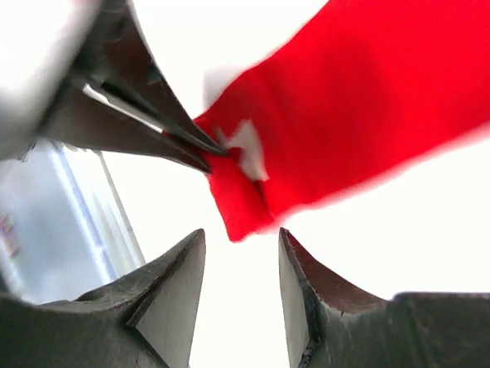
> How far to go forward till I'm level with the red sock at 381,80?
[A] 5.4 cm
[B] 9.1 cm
A
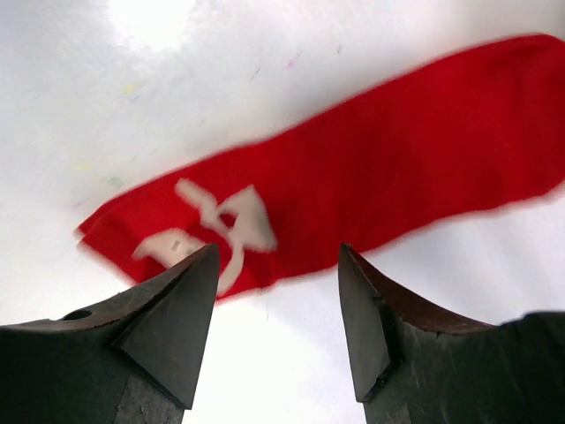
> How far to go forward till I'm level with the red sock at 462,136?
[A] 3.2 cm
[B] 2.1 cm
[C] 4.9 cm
C
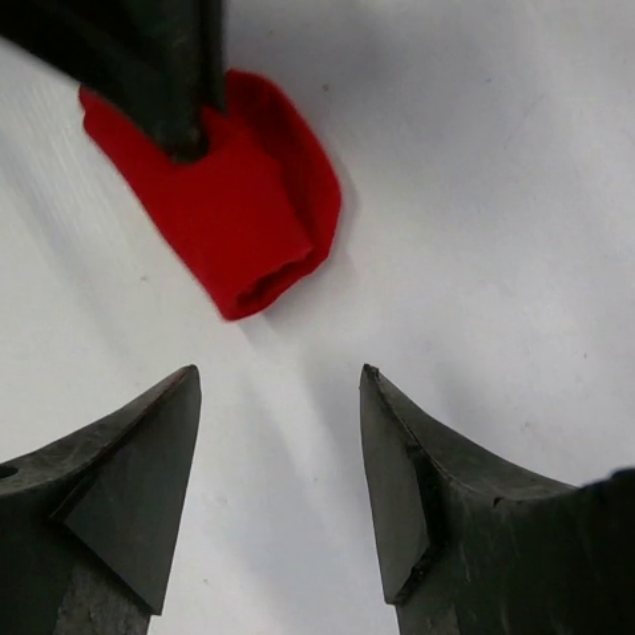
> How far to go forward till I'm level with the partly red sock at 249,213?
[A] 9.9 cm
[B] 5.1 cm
B
